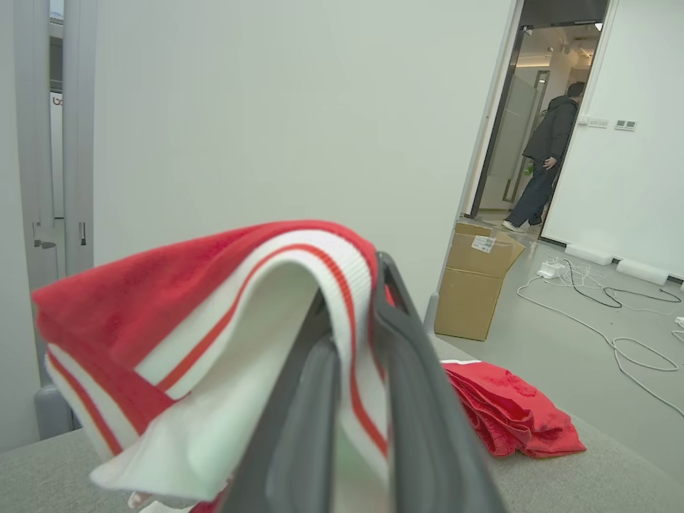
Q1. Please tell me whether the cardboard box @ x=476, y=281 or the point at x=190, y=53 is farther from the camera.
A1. cardboard box @ x=476, y=281

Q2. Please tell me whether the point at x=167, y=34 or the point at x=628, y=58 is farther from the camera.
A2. point at x=628, y=58

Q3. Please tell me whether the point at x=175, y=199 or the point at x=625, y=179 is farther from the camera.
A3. point at x=625, y=179

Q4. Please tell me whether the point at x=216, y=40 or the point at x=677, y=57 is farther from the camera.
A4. point at x=677, y=57

